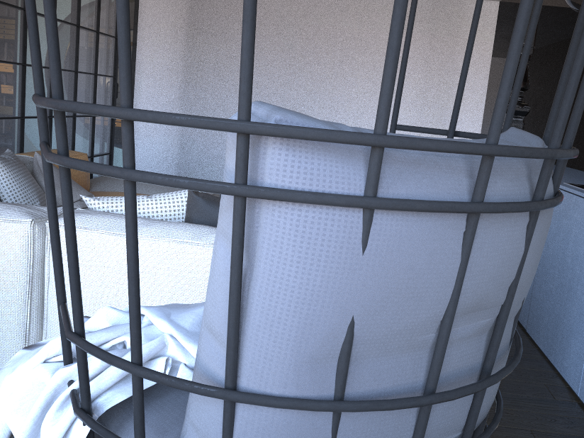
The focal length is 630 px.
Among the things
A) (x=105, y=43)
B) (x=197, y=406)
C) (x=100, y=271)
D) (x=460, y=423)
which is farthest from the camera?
(x=105, y=43)

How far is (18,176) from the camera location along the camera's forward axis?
3.10 meters

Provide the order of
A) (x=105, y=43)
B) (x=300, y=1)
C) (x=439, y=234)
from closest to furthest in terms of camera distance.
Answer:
(x=439, y=234) < (x=105, y=43) < (x=300, y=1)

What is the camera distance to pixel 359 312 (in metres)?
0.61

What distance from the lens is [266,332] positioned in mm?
616

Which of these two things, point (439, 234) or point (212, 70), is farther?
point (212, 70)

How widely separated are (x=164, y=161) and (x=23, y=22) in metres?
3.03

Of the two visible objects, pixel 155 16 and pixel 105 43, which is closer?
pixel 105 43

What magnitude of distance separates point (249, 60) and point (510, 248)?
355mm

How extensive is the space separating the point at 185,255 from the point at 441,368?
147cm

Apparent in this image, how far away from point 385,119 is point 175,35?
6941 mm

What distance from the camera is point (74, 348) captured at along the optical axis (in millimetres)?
868

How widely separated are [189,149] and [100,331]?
6509 mm

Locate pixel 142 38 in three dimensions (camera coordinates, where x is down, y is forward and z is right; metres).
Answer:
(-2.04, 7.10, -1.69)

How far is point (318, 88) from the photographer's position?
276 inches

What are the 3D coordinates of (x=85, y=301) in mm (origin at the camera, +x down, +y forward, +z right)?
(269, 2076, -674)

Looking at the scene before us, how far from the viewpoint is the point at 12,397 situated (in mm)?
848

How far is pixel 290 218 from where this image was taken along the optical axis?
58cm

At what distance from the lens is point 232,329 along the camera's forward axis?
2.02 ft

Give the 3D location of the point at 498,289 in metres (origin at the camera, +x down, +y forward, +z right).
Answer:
(0.08, 0.70, 0.23)

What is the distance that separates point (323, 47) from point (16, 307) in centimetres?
543

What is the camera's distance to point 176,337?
2.87ft
